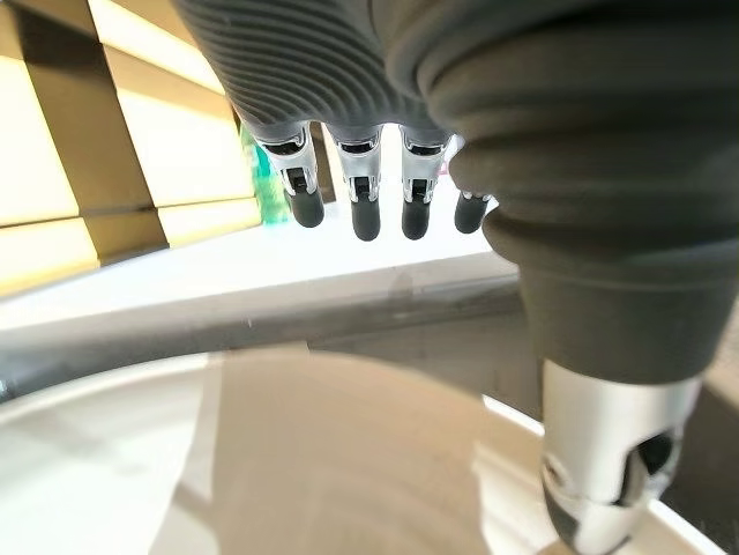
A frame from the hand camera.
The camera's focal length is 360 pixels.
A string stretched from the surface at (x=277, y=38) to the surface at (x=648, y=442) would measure 101 mm.
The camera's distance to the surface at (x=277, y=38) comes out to 70 mm.
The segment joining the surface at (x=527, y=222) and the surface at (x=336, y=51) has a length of 51 mm.
